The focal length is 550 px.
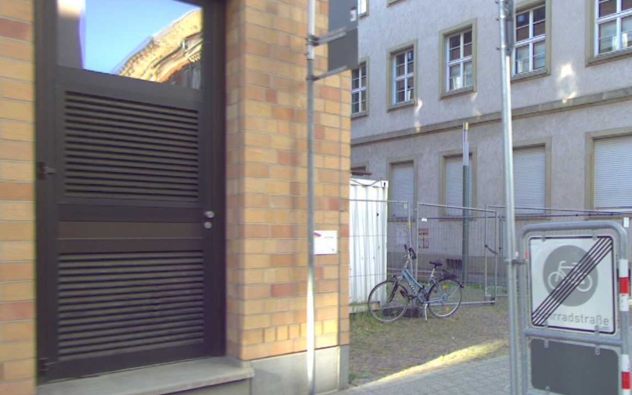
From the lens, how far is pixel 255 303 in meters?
4.75

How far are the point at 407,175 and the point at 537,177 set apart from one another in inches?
224

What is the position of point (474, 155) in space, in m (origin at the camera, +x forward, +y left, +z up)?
(18.25, -5.34, 1.36)

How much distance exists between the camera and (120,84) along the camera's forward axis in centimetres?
453

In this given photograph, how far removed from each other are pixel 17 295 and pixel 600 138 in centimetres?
1498

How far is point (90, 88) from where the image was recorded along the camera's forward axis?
4479 mm

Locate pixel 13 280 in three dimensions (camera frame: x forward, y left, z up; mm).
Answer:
(3801, 1935, -523)

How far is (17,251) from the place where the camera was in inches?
152

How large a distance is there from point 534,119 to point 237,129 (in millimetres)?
13735

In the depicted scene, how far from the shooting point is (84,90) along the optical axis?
177 inches

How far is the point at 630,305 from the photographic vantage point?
1019 centimetres

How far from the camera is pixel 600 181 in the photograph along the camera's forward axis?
14767mm

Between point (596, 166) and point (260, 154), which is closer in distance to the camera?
point (260, 154)

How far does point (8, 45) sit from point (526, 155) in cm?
1545

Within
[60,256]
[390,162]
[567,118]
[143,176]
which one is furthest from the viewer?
[390,162]

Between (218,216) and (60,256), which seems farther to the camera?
(218,216)

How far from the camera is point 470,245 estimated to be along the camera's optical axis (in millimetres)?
15459

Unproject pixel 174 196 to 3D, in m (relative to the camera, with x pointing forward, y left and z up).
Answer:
(4.79, 1.16, 0.00)

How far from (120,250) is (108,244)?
99 mm

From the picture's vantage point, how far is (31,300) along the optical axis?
386 cm

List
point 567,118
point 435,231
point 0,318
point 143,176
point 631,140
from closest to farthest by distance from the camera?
point 0,318, point 143,176, point 631,140, point 567,118, point 435,231

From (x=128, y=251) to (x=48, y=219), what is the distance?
0.60m

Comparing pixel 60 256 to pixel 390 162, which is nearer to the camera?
pixel 60 256
